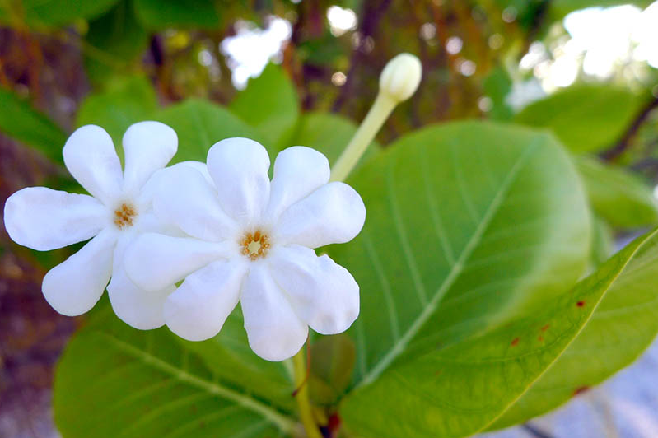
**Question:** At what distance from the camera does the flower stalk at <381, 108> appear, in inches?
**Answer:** 4.8 inches.

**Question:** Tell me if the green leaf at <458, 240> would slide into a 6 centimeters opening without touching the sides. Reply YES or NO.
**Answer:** YES.

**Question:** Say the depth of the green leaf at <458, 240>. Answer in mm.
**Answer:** 142 millimeters.

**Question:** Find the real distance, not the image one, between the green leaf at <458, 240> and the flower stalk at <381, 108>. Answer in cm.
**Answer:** 3.7 centimeters.

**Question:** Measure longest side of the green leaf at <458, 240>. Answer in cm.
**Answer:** 7.2 centimeters.

